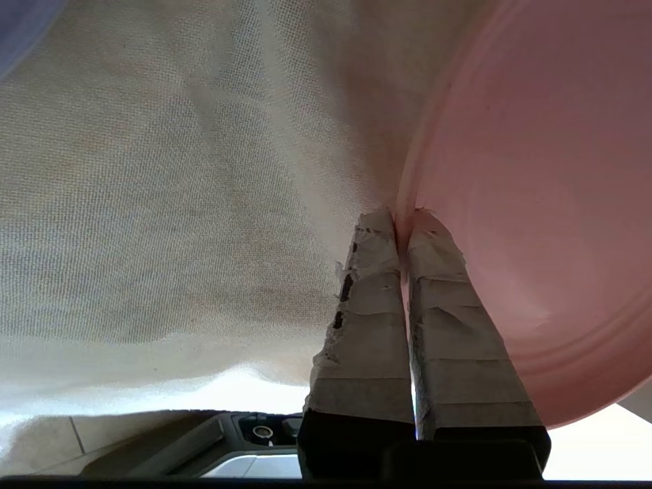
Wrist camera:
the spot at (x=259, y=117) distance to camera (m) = 0.15
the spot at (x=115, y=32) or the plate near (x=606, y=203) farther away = plate near (x=606, y=203)
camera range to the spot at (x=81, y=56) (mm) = 127
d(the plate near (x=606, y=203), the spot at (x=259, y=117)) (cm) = 15
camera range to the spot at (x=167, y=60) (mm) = 136
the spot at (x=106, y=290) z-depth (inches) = 6
